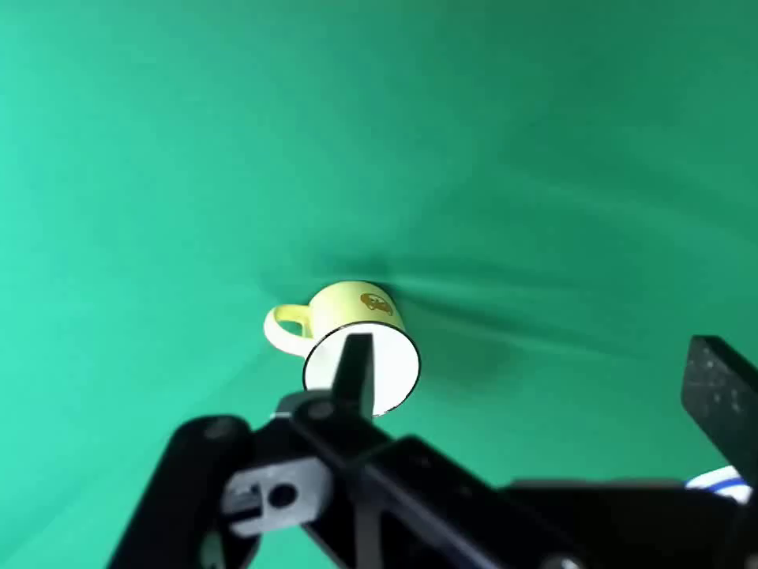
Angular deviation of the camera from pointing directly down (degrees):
30 degrees
